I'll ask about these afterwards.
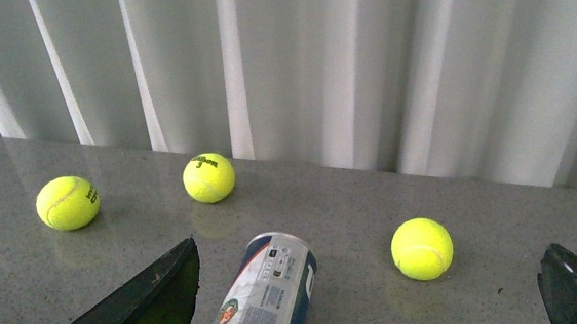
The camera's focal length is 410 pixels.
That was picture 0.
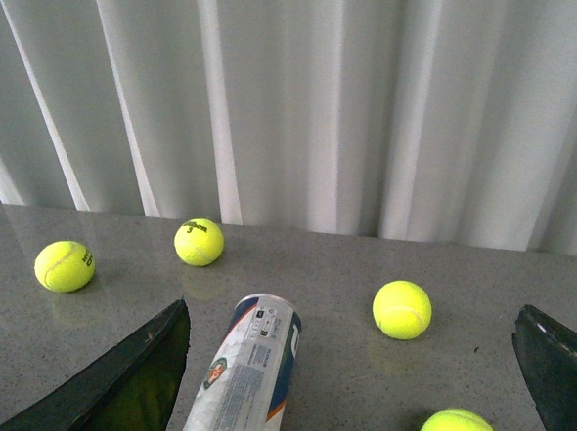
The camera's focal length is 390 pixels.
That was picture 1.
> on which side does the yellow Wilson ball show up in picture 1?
Right.
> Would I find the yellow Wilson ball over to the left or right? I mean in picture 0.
Right.
